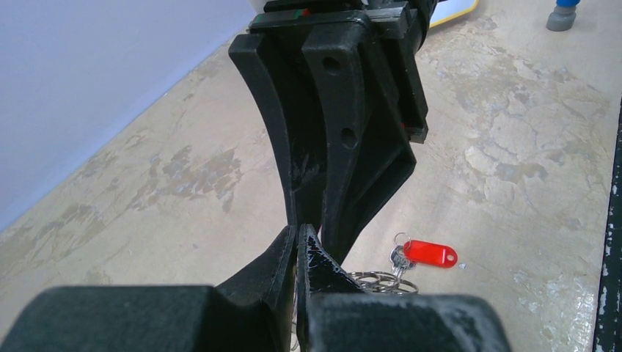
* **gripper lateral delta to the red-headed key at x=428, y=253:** Right by 11.4 cm
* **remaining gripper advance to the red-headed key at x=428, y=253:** 6.6 cm
